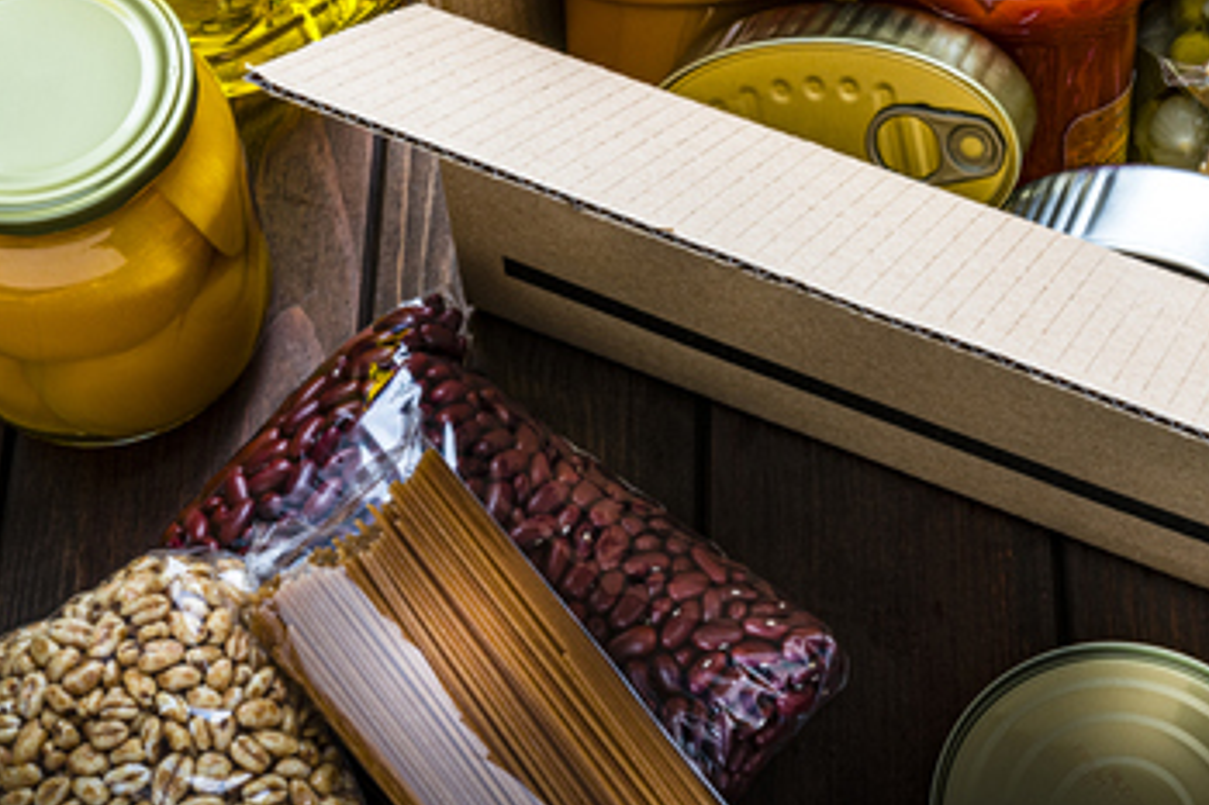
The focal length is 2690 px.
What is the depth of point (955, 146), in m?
0.789
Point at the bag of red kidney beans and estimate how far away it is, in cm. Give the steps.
Pixel: (564, 526)
Opposite edges: (295, 395), (827, 699)
Size in pixels = √((827 - 295)² + (699 - 395)²) = 613 px
True size ≈ 17.3 cm
Distance = focal length × true size / size in pixels = 2690 × 17.3 / 613 = 75.9 cm
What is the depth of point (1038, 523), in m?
0.815
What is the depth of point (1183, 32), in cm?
89.3
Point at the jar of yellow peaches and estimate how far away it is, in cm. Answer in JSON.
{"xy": [70, 202], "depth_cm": 72.5}
